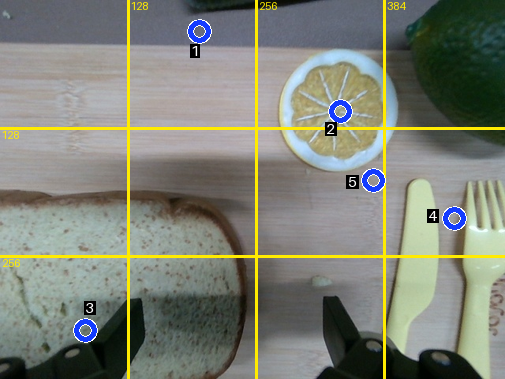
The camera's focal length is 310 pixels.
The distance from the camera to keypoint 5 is 159 mm.
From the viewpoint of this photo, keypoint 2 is 150 mm away.
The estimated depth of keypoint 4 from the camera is 162 mm.
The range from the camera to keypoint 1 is 156 mm.
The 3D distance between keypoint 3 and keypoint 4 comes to 206 mm.
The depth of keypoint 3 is 160 mm.
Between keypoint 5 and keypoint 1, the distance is 118 mm.
